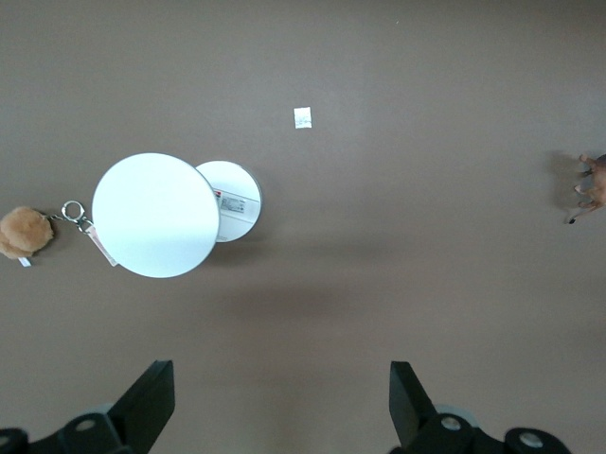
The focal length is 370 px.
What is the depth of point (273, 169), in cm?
55.6
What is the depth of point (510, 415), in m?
0.652
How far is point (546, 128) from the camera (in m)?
0.570
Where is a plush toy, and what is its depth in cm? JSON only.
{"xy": [26, 232], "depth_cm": 51.2}
